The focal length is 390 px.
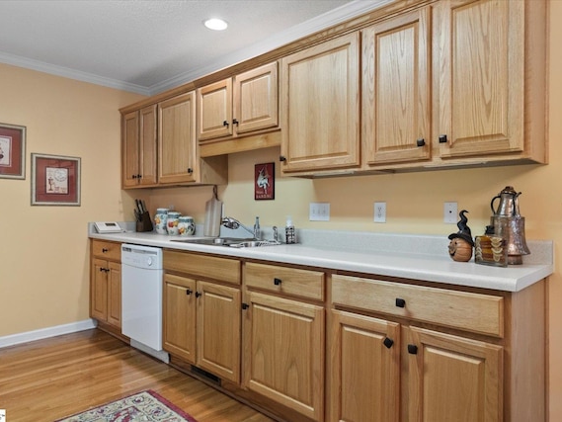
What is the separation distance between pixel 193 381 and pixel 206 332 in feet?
1.35

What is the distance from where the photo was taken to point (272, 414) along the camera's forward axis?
6.99 ft

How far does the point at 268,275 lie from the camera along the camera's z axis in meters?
2.04

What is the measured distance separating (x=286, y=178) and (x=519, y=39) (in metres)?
1.60

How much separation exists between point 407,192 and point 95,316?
3020mm

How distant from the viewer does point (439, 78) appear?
1.72m

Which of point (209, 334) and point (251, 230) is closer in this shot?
point (209, 334)

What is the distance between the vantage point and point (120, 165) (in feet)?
12.9

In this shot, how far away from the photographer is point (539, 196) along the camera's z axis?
172cm

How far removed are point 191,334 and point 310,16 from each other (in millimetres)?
2197

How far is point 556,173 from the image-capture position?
1677 mm

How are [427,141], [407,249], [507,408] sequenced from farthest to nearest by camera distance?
[407,249], [427,141], [507,408]

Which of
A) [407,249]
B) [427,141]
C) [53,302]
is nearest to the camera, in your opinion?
[427,141]

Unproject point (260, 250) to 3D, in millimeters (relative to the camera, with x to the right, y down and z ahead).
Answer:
(-116, 221, 2190)

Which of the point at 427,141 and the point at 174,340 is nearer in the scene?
the point at 427,141

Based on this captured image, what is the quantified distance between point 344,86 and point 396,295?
1.12 metres

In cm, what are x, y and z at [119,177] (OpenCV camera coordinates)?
(-162, -34, 393)

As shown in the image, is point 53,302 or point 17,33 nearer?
point 17,33

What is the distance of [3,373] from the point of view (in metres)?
2.70

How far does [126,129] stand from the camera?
151 inches

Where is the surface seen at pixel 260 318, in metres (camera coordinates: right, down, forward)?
(-0.11, 0.57, 2.07)

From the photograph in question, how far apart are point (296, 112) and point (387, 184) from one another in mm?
671

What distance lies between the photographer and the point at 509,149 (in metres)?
1.55
